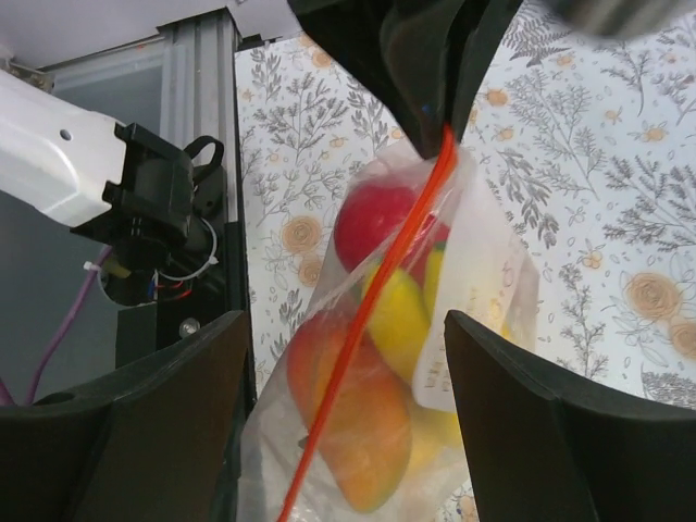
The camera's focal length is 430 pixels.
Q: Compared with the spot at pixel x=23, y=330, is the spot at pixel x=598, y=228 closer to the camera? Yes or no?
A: yes
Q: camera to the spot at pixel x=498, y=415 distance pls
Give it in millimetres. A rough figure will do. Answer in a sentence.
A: It's about 93 mm away.
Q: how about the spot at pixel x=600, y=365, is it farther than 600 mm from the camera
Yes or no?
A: no
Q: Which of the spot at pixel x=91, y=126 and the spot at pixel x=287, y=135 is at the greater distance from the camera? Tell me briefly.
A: the spot at pixel x=287, y=135
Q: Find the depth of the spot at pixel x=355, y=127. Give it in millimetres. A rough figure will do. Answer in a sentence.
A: I'd estimate 443 mm.
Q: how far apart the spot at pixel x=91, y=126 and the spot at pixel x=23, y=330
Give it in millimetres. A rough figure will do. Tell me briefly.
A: Somewhere around 273 mm.
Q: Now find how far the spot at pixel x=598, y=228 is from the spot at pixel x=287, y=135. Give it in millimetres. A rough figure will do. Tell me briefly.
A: Around 313 mm.
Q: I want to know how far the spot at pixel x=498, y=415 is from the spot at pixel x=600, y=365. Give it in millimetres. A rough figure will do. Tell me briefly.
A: roughly 289 mm
